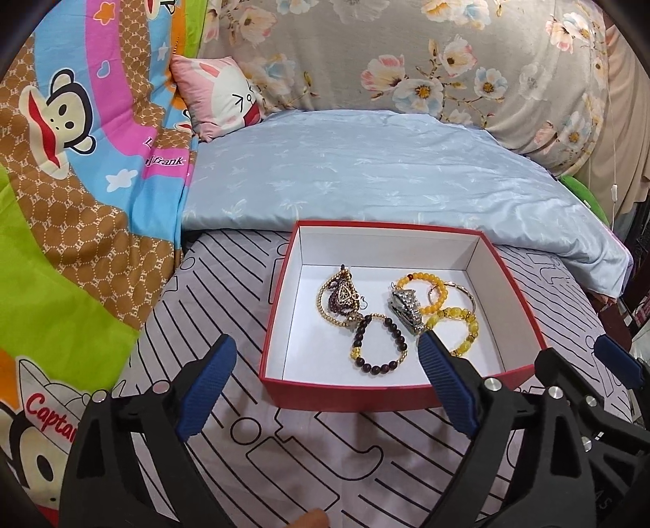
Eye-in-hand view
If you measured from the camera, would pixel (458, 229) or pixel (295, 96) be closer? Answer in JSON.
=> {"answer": "pixel (458, 229)"}
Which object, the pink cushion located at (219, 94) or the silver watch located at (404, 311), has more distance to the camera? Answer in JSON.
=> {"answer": "pink cushion"}
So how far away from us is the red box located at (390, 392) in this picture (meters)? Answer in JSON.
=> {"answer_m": 0.138}
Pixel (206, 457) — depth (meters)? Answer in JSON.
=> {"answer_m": 0.139}
